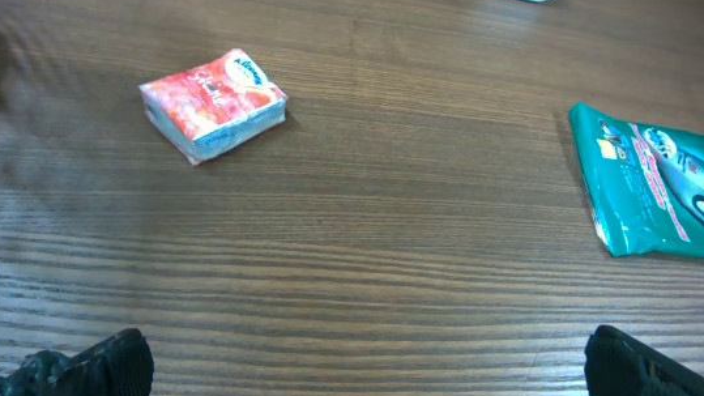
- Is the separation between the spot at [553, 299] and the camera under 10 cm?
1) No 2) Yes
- 1
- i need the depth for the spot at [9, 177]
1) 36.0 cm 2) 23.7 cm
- 2
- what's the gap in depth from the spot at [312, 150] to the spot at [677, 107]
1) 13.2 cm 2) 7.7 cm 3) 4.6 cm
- 1
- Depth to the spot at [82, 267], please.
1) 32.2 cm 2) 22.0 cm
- 2
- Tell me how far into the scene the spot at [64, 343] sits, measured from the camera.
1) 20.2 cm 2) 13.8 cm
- 1
